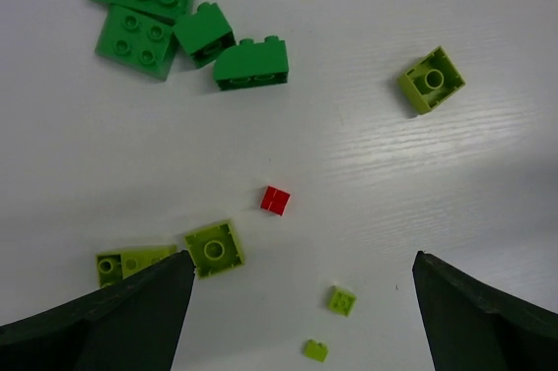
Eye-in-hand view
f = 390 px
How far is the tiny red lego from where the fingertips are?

approx 11.7 cm

